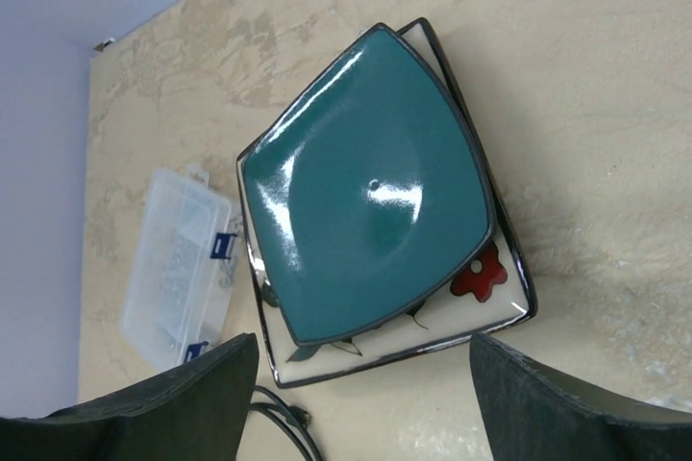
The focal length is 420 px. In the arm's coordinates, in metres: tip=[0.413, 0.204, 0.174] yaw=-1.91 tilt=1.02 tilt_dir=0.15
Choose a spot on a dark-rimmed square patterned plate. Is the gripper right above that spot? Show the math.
Dark-rimmed square patterned plate: pixel (477, 283)
Where the gripper would land: (482, 316)
Gap right in the picture ≈ -0.003 m
Gap up in the picture ≈ 0.019 m
Picture right, in the arm's axes = (cos(yaw), sin(yaw)) = (cos(-1.91), sin(-1.91)) = (-0.333, -0.943)
Picture up, in the arm's axes = (-sin(yaw), cos(yaw)) = (0.943, -0.333)
Move = gap right * picture right + gap up * picture up = -0.003 * (-0.333, -0.943) + 0.019 * (0.943, -0.333) = (0.019, -0.003) m
New position = tip + move = (0.413, 0.204) + (0.019, -0.003) = (0.432, 0.201) m
Distance to move = sqrt(0.019^2 + (-0.003)^2) = 0.019 m
Lined up (within 0.02 m)? 0.019 < 0.02, so yes
